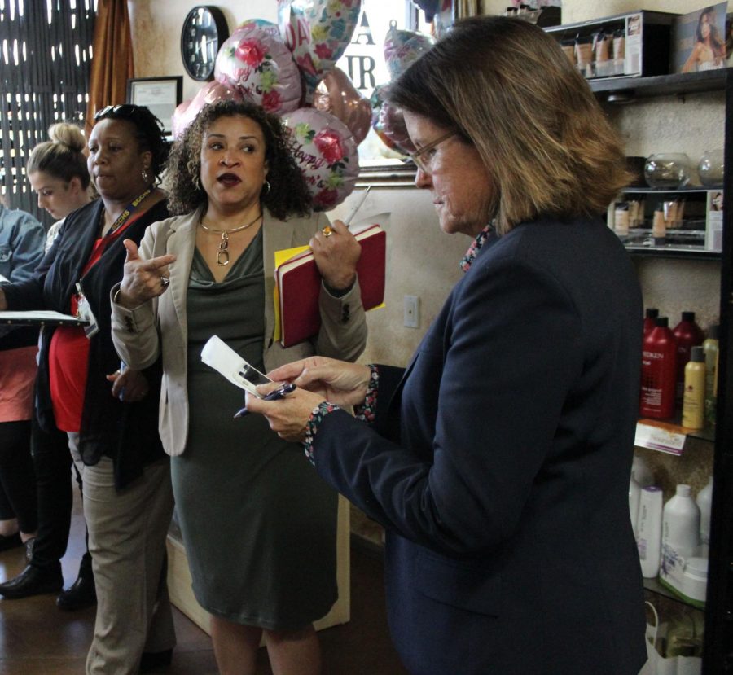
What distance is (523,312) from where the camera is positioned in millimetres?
943

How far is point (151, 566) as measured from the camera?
2389 mm

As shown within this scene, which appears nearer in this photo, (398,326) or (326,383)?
(326,383)

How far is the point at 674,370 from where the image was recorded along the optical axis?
2.10m

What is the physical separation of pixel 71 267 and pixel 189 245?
62cm

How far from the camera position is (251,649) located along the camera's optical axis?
213 cm

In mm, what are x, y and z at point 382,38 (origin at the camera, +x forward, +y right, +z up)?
(3393, 65, 1222)

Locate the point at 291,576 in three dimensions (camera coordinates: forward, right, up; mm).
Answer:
(2012, -183, -579)

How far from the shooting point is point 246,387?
4.03ft

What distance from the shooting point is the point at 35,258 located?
3.58m

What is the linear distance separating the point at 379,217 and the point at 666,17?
3.27ft

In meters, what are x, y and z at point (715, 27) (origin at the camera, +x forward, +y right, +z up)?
(1.95, 0.82, 0.73)

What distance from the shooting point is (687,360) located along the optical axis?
2.11 m

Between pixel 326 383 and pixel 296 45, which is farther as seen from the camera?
pixel 296 45

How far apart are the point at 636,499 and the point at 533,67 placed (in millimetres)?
1551

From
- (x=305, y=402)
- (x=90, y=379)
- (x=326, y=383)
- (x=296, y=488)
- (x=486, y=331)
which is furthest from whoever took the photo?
(x=90, y=379)

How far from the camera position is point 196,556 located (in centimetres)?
207

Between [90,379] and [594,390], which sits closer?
[594,390]

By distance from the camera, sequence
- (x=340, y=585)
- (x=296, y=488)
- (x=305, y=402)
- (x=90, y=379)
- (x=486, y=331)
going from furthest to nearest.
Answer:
(x=340, y=585), (x=90, y=379), (x=296, y=488), (x=305, y=402), (x=486, y=331)

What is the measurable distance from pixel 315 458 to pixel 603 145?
56 cm

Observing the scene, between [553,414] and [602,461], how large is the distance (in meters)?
0.13

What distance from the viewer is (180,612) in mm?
3018

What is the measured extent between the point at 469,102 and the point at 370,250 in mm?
935
